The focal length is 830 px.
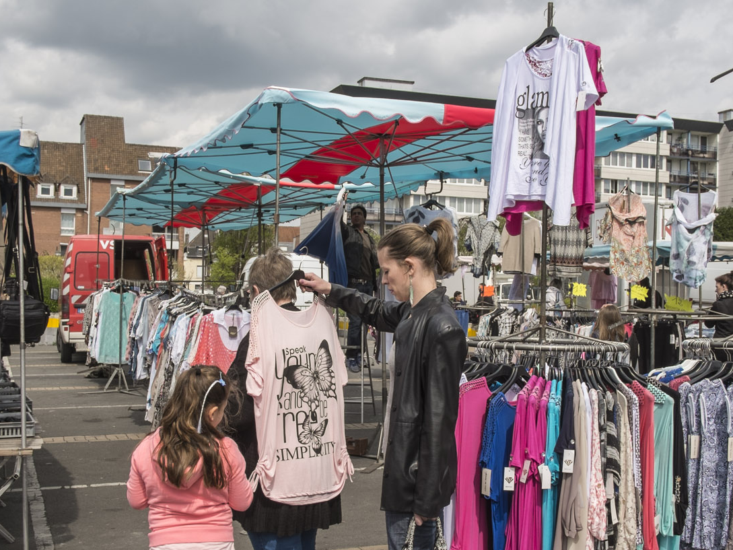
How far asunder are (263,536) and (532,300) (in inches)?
228

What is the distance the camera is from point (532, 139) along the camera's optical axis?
4.66 m

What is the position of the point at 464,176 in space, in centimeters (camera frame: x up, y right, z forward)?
(117, 117, 987)

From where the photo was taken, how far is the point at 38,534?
560 centimetres

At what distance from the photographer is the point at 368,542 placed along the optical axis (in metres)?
5.45

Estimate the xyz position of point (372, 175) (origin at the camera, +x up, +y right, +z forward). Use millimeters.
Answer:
(1393, 85, 11593)

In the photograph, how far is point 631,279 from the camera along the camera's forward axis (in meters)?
10.3

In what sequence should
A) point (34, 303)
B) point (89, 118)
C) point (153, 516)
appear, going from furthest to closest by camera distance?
point (89, 118)
point (34, 303)
point (153, 516)

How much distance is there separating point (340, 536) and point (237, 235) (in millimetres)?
33473

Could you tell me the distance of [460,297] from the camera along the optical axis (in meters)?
10.1

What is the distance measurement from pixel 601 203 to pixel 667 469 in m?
10.7

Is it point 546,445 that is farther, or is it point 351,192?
point 351,192

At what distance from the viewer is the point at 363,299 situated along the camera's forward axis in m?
3.80

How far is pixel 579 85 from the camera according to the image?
4.46 m

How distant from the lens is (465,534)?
365 centimetres

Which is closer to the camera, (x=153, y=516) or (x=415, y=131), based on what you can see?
(x=153, y=516)

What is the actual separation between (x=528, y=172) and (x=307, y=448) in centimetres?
210

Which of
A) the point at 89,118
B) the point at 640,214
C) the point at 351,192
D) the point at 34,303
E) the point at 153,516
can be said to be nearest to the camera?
the point at 153,516

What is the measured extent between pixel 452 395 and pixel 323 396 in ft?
2.27

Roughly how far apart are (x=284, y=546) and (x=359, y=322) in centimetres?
651

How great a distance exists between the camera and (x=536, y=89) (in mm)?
4629

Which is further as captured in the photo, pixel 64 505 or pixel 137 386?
pixel 137 386

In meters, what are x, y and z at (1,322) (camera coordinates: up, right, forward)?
(-0.30, -2.34, 5.31)
